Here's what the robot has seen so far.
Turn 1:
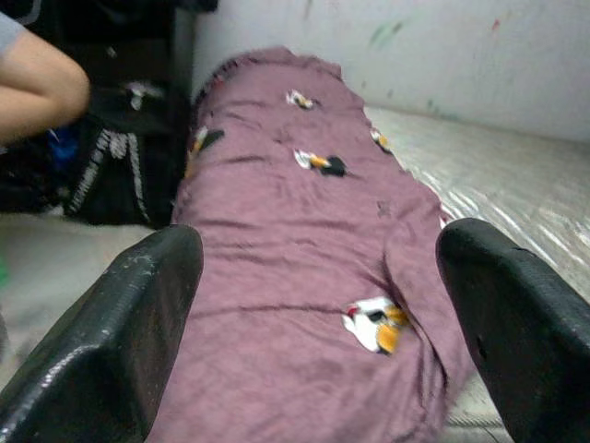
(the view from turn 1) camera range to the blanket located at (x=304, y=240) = 573 millimetres
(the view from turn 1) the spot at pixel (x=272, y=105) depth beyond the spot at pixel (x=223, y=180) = 419 millimetres
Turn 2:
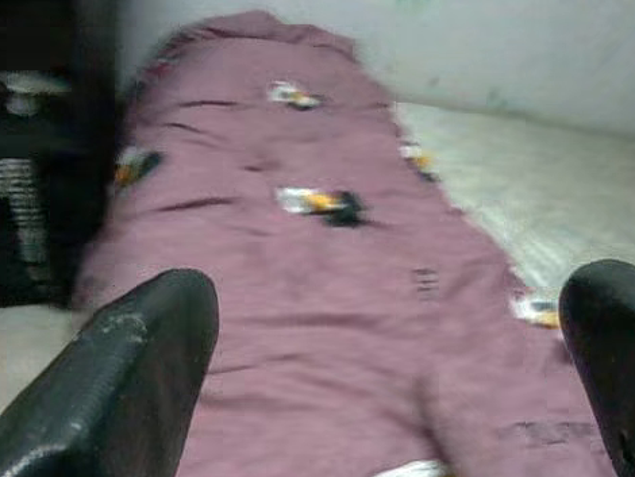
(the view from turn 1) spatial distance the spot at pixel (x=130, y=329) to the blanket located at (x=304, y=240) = 514 millimetres
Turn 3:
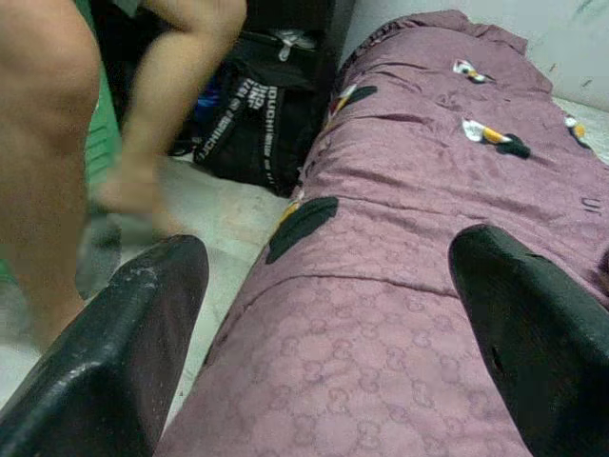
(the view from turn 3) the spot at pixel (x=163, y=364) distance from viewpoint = 73 millimetres
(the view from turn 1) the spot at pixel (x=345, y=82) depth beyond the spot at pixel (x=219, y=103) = 409 millimetres
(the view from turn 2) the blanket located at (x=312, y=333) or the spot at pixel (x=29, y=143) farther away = The spot at pixel (x=29, y=143)
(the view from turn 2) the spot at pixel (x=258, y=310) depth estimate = 549 millimetres
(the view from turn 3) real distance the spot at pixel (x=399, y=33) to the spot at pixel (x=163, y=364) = 1283 millimetres
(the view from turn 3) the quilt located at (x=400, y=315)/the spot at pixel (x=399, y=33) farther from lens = The spot at pixel (x=399, y=33)
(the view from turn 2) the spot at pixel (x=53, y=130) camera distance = 1070 millimetres
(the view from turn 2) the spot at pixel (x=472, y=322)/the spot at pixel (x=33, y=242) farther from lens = The spot at pixel (x=33, y=242)
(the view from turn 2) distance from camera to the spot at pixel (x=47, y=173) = 1054 millimetres
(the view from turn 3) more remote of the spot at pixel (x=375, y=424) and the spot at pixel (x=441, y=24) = The spot at pixel (x=441, y=24)
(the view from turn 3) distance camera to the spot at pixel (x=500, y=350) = 81 millimetres
